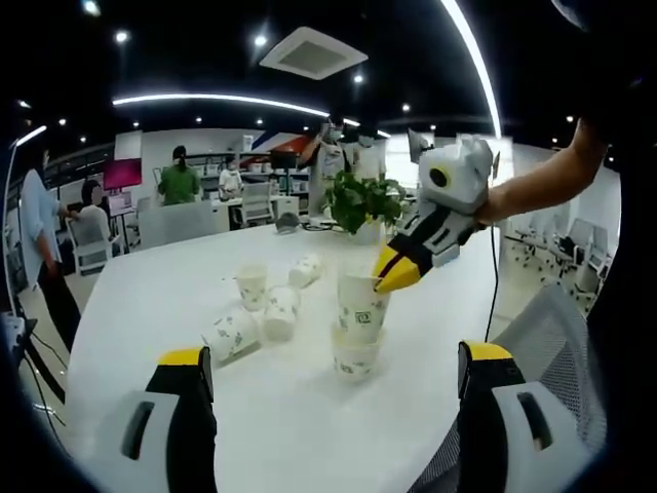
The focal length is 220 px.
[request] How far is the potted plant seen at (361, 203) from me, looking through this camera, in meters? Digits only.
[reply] 0.805
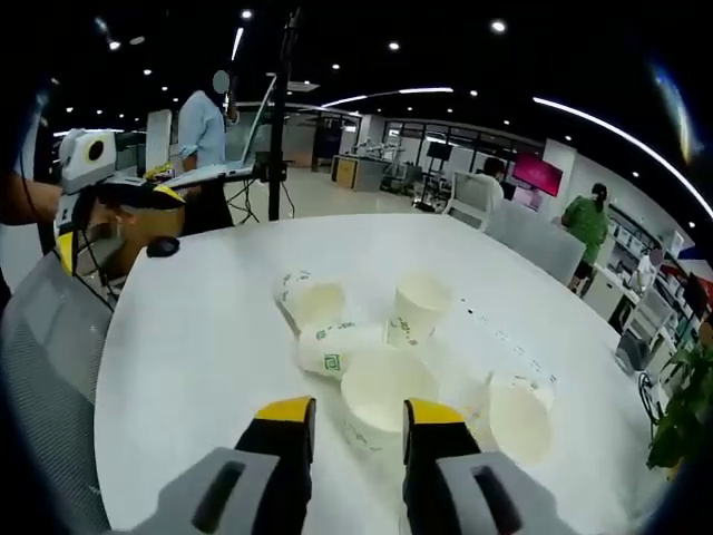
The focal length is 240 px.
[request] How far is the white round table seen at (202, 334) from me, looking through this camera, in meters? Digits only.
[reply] 0.256
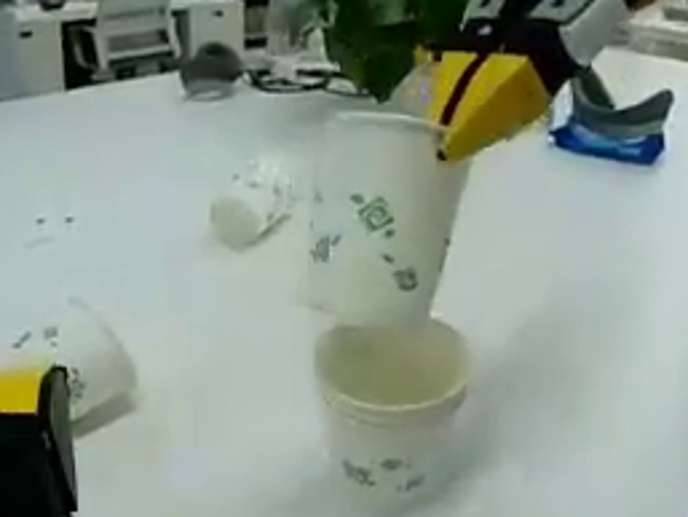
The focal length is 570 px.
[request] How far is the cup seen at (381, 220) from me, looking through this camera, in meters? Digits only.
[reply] 0.218
